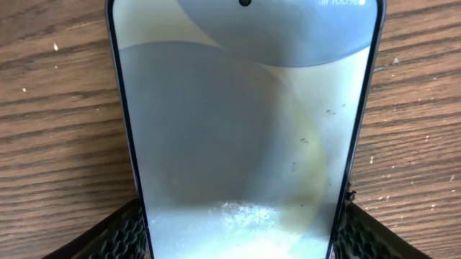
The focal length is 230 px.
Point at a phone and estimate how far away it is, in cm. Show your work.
Position in the image: (243, 71)
Edges: (126, 129), (359, 129)
Apparent size = 359 − 126 = 233 px
Real size ≈ 7.3 cm
Distance from the camera = focal length × real size ÷ apparent size = 230 × 7.3 ÷ 233 = 7.2 cm
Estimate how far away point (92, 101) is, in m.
0.081
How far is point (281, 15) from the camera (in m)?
0.060
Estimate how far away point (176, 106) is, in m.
0.070
